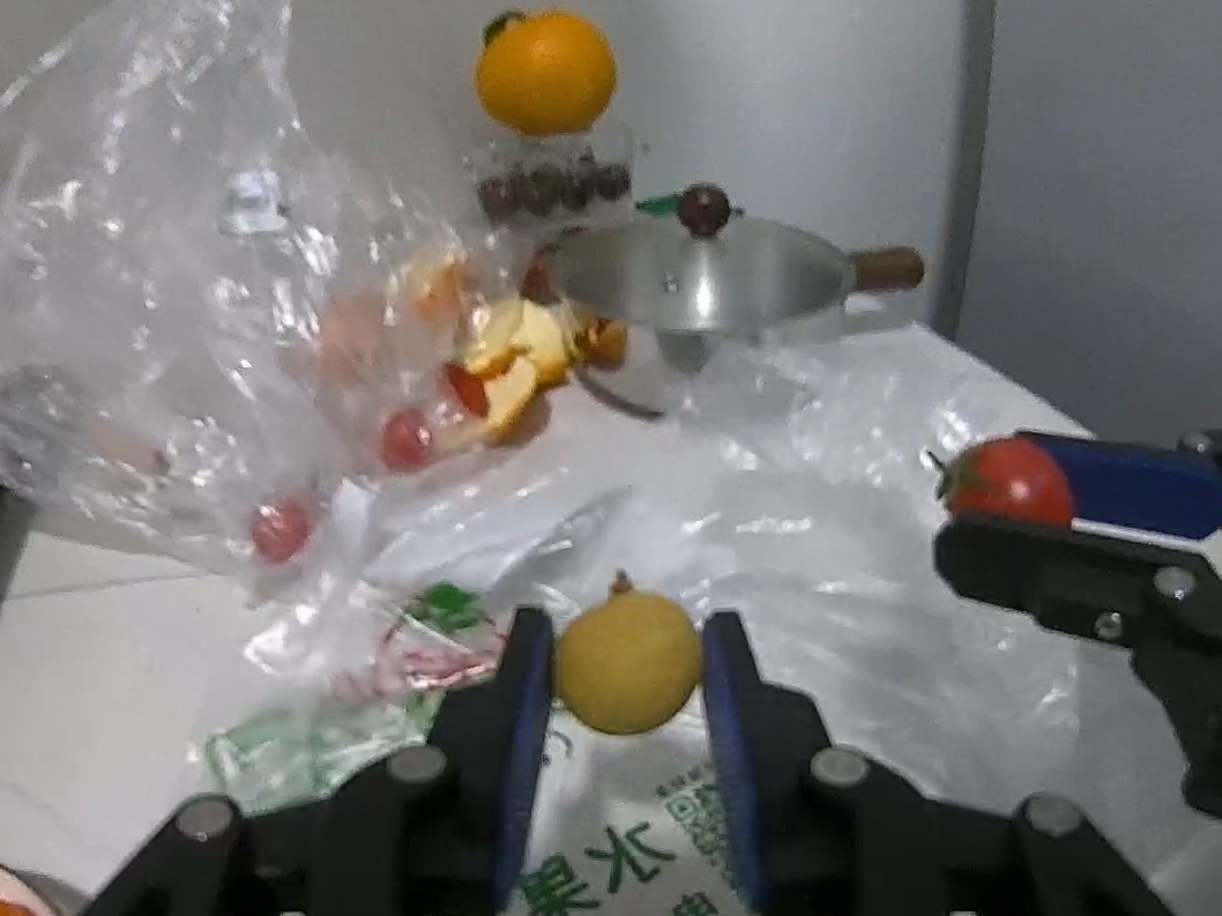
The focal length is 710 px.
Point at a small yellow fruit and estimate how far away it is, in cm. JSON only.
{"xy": [627, 672], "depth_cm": 10.8}
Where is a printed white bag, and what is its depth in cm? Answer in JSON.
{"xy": [616, 878], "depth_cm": 18.1}
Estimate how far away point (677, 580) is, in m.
0.246
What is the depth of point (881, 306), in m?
0.487
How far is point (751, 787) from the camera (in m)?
0.078
